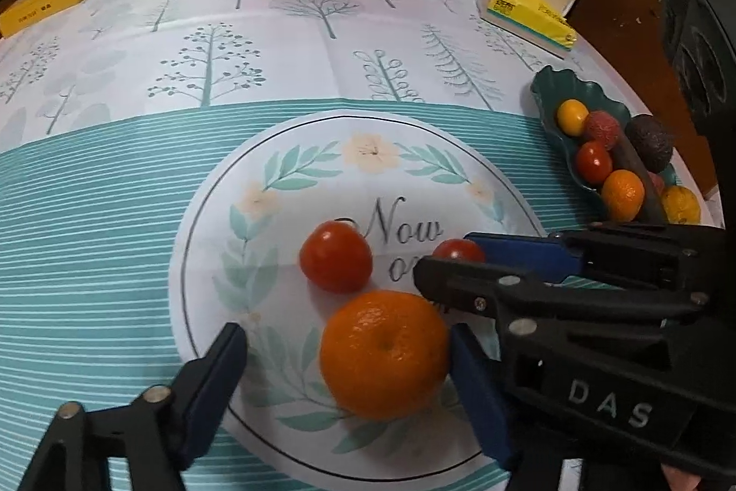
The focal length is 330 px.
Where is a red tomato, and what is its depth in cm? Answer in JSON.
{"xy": [336, 256], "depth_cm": 12.3}
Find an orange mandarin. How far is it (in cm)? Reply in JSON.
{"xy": [383, 353], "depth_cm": 9.7}
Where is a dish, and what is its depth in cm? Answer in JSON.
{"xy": [548, 93], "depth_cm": 23.1}
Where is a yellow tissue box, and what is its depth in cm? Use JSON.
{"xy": [527, 13], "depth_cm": 30.1}
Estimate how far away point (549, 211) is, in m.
0.186
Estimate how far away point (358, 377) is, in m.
0.095
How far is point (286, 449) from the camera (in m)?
0.108
